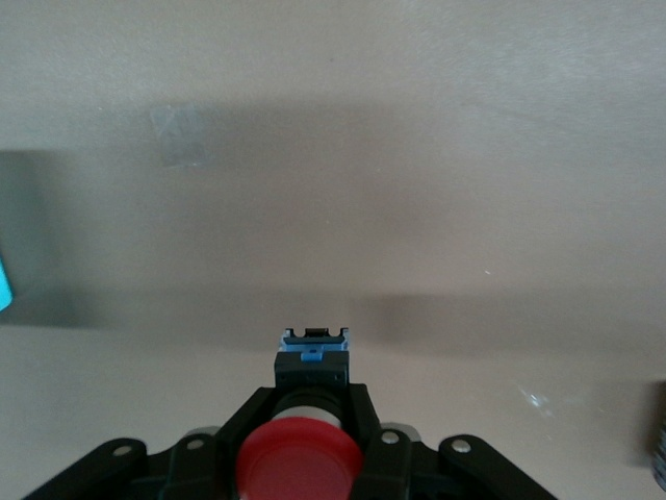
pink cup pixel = Not in the image
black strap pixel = Not visible
